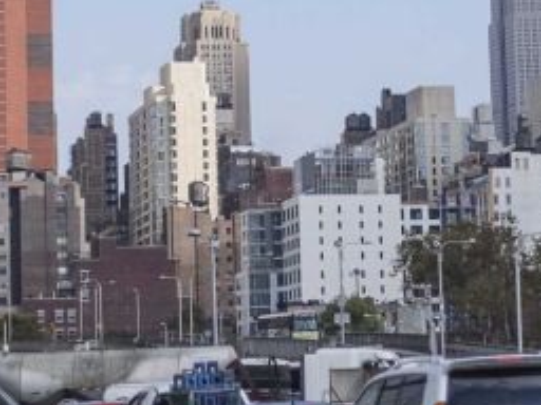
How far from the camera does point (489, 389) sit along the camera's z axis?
18851 millimetres

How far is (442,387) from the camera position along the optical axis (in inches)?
733

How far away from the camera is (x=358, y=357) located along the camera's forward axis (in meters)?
66.7

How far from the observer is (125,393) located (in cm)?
7109

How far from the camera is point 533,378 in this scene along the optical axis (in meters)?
19.1

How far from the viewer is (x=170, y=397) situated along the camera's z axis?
34.9 meters

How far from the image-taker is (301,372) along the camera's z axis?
76240 millimetres
